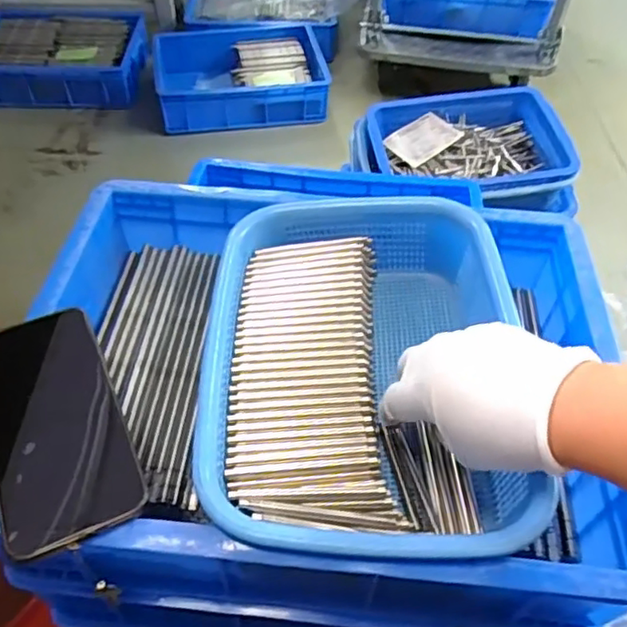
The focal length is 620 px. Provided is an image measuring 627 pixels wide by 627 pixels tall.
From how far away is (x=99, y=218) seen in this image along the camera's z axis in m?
0.500

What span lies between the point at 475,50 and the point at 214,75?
2.100ft

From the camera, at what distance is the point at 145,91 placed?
155.7 centimetres

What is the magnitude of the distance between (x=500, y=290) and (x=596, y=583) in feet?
0.641

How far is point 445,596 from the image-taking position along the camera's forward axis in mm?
396

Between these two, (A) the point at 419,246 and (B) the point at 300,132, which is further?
(B) the point at 300,132

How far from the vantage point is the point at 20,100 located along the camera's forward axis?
4.762 feet

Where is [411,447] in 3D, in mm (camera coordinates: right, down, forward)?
(68, 94, 432)

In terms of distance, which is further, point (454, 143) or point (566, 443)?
point (454, 143)

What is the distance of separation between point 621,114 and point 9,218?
57.09 inches

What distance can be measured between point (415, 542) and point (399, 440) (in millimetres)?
107

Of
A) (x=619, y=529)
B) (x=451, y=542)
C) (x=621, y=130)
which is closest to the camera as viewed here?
(x=451, y=542)

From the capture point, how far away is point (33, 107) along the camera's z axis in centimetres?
145.3

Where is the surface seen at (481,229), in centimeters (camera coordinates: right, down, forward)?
(12.8, -6.4, 47.0)

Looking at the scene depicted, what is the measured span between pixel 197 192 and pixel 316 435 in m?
0.243

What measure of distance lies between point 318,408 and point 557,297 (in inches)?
8.89

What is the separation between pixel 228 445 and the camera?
1.272ft

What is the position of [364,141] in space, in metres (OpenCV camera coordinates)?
(0.083, -0.281, 1.006)

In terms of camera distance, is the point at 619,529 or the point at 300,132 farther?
the point at 300,132

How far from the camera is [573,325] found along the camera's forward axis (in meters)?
0.463

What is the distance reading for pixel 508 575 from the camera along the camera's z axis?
0.328m

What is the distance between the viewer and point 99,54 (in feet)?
4.866

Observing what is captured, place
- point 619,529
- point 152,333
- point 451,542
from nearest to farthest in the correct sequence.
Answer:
point 451,542
point 619,529
point 152,333
